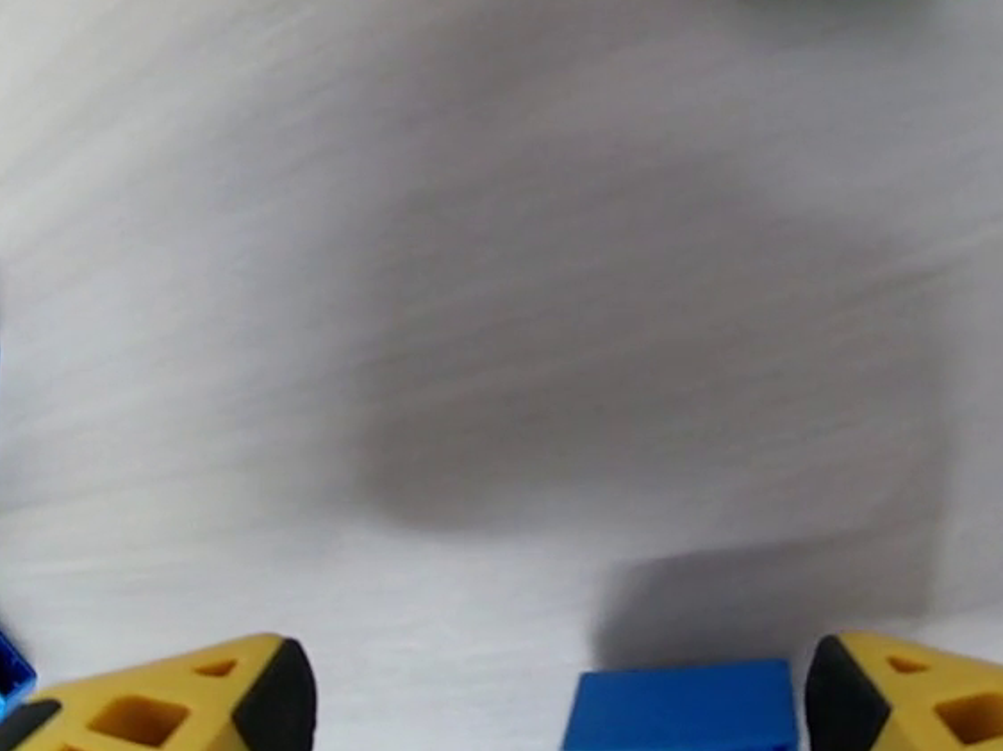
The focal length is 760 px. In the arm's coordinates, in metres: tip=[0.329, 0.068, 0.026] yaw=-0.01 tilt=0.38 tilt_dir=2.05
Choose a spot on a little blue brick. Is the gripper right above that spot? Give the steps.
Little blue brick: at (679, 748)
Spot straight below the gripper: (608, 627)
Gap right in the image: about 0.012 m
Gap up in the image: about -0.006 m
Image right, in the arm's axes = (cos(yaw), sin(yaw)) = (cos(-0.01), sin(-0.01)) = (1.000, -0.010)
Image up, in the arm's axes = (-sin(yaw), cos(yaw)) = (0.010, 1.000)
Move = gap right * image right + gap up * image up = 0.012 * (1.000, -0.010) + (-0.006) * (0.010, 1.000) = (0.012, -0.006) m
Target = tip + move = (0.329, 0.068) + (0.012, -0.006) = (0.341, 0.062) m
Length of the move = sqrt(0.012^2 + (-0.006)^2) = 0.013 m
Lined up (within 0.02 m)? 0.013 < 0.02, so yes
